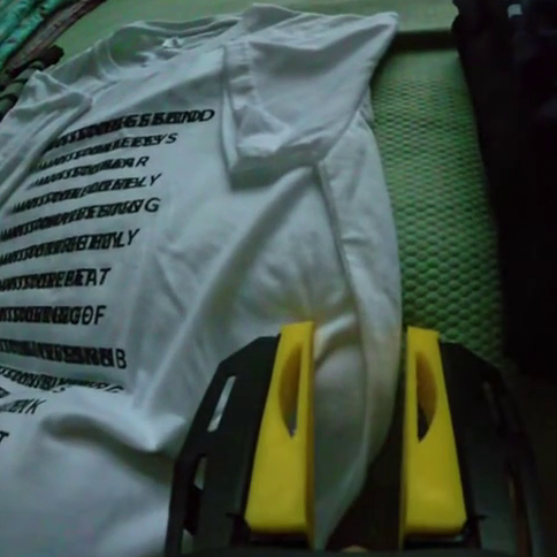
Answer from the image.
lens-to-spot at pixel (x=102, y=138) distance (cm):
29.4
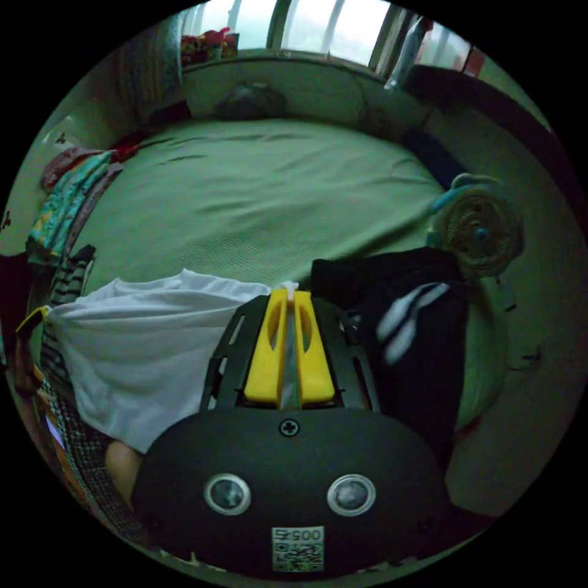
lens-to-spot at pixel (x=388, y=244) distance (cm):
36.7
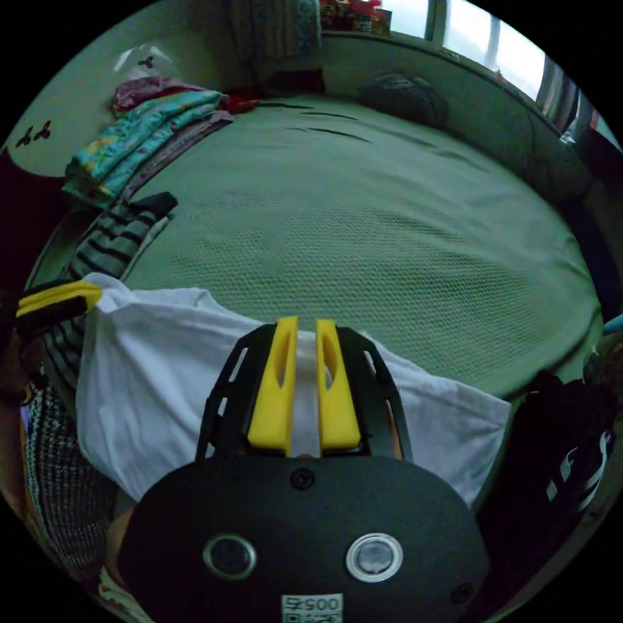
lens-to-spot at pixel (x=156, y=387) distance (cm):
17.6
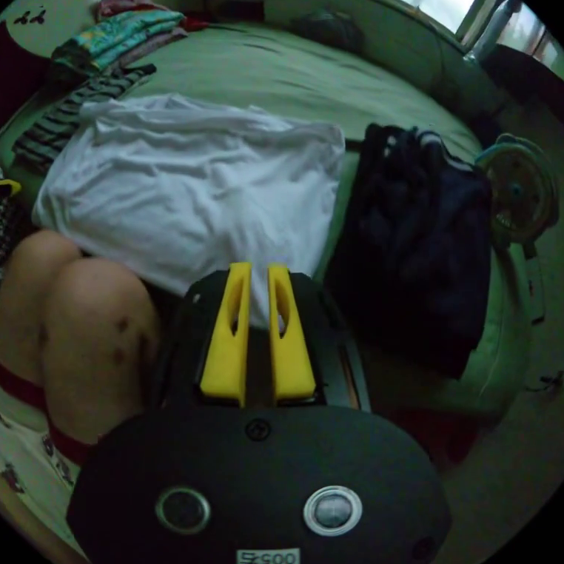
lens-to-spot at pixel (x=141, y=193) distance (cm):
26.1
